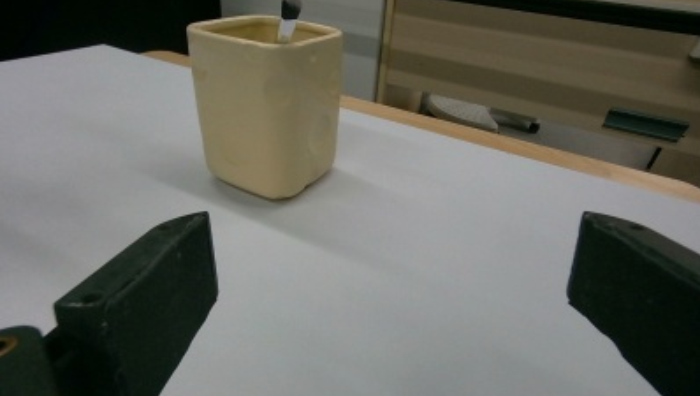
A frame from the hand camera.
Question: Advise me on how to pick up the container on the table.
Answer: Grip it gently by its opposite sides and keep it upright, since it looks like breakable ceramic and has something standing inside.

Question: Which is farther from the spot the photo was taken from, the point at <481, 71> or the point at <389, 252>?
Answer: The point at <481, 71>.

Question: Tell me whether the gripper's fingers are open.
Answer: Yes, the two fingers are spread apart with nothing held between them.

Question: How far is the point at <338, 71> from where the picture was taken?
Answer: 26.7 cm.

Question: Which would the camera see as farther away: the point at <39, 227> or the point at <419, 106>?
Answer: The point at <419, 106>.

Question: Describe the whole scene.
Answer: A cream-coloured, rounded-square cup with a thin object sticking out of it stands on a white tabletop with a wood-coloured edge. Two dark gripper fingers reach in from the left and right. Behind the table is beige furniture with a dark handle.

Question: what depth is the cup at <264, 102> at
Answer: 23.1 cm.

